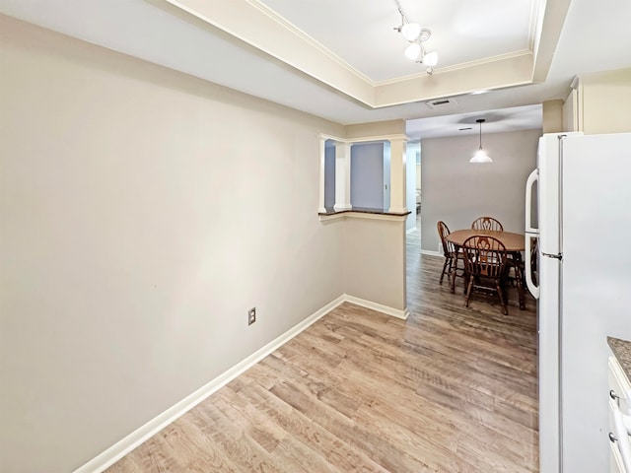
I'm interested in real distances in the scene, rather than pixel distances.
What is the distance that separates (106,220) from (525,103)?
3.40 metres

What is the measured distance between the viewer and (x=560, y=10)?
117cm

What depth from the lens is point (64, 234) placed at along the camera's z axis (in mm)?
1439

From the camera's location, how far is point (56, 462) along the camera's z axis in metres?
1.47

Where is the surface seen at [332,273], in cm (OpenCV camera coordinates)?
(22, 46, 364)

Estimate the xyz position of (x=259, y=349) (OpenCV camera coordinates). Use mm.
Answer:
(-503, 1020, 2629)

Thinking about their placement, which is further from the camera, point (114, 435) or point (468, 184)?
point (468, 184)

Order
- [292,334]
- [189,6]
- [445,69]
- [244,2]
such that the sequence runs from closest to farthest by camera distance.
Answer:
[189,6] → [244,2] → [445,69] → [292,334]

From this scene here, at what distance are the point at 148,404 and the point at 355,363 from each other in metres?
1.57

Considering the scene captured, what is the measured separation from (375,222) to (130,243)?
2.57 metres

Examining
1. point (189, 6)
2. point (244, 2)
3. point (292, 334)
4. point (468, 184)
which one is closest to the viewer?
point (189, 6)

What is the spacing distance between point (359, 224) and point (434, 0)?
2.41 metres

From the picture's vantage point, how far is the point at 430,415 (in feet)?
6.40

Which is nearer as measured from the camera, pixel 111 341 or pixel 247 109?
pixel 111 341

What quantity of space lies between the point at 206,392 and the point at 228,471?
2.24ft

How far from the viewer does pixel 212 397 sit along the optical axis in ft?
7.05

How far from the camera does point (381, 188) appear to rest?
19.6 ft

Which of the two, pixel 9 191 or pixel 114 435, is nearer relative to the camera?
pixel 9 191

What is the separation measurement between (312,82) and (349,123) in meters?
1.57

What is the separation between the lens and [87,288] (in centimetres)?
153

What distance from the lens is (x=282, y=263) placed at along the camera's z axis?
9.35ft

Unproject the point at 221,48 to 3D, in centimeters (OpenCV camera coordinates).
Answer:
(-50, -99, 154)

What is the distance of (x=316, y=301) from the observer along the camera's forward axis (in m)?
3.38
